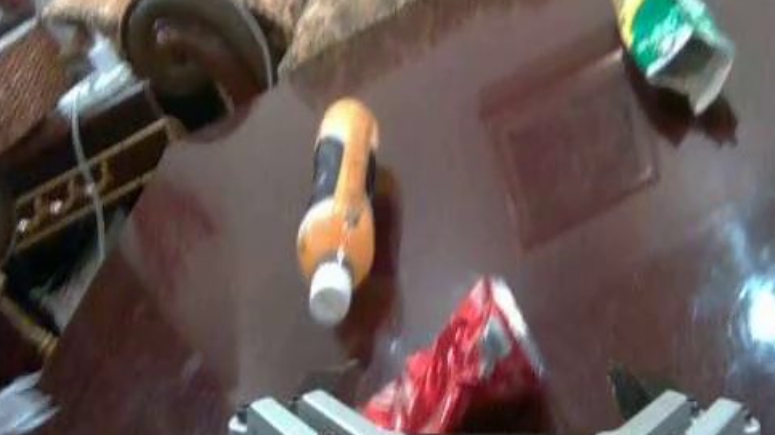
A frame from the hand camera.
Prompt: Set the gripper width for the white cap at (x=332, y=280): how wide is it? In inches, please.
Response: 1.2 inches.

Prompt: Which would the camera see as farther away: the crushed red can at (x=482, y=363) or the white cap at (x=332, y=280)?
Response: The white cap.

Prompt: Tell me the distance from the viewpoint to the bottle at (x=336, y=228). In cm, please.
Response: 40.1 centimeters.

